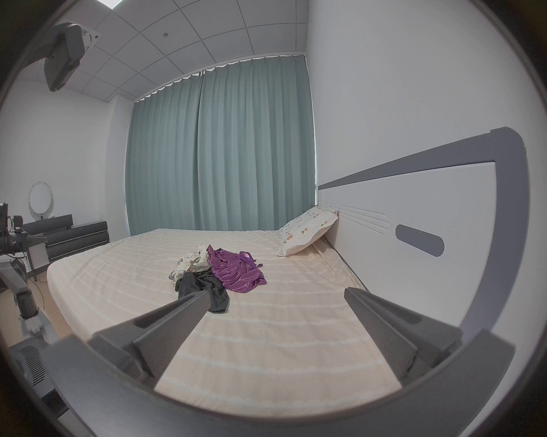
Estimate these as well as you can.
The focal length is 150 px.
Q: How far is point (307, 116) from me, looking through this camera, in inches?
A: 63.8 inches.
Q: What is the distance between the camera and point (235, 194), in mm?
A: 1885 millimetres.
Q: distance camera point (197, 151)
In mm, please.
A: 1845 millimetres.
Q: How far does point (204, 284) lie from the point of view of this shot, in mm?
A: 527 millimetres.
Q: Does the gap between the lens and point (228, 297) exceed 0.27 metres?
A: Yes.
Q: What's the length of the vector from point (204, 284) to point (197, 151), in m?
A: 1.961 metres.
